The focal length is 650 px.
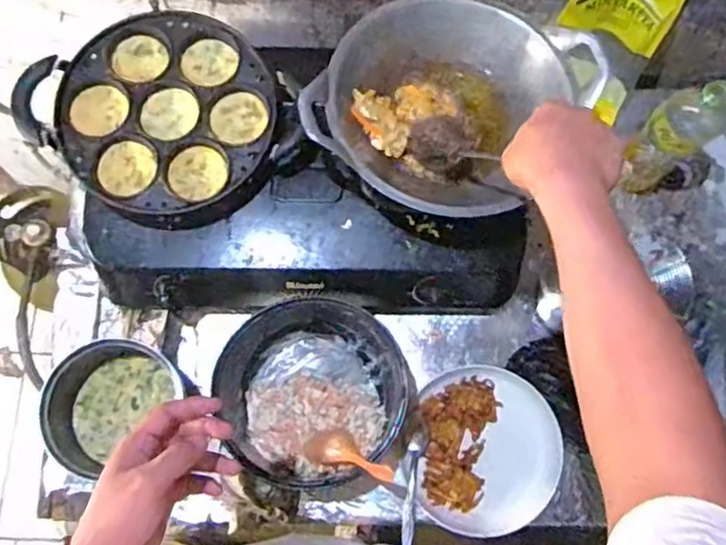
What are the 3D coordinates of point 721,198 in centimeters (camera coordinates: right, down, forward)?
(56.0, -11.5, 100.9)

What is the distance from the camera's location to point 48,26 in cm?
107.5

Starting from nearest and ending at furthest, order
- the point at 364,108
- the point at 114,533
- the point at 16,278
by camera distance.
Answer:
the point at 114,533
the point at 364,108
the point at 16,278

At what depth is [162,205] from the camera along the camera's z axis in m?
0.811

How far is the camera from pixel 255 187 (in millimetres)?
866

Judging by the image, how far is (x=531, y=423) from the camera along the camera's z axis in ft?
2.978

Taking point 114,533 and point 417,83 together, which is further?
point 417,83

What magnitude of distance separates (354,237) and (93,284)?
0.398 meters

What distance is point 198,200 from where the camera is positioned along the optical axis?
0.820 metres

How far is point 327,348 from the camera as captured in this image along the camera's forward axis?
36.55 inches

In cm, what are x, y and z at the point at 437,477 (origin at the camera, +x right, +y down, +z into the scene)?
(10.1, 27.8, 87.6)

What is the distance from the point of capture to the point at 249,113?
2.788ft

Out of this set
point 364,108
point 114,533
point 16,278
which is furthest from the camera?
point 16,278

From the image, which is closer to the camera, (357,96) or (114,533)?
(114,533)

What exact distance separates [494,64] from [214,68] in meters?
0.375

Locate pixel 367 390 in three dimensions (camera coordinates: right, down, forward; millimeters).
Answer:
(6, 166, 915)

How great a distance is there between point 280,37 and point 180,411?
2.152ft

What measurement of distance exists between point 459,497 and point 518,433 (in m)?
0.122

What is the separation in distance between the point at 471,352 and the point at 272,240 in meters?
0.332

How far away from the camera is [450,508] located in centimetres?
87.8

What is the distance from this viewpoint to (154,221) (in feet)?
2.740

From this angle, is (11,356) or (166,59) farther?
(11,356)

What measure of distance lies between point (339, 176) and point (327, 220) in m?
0.066
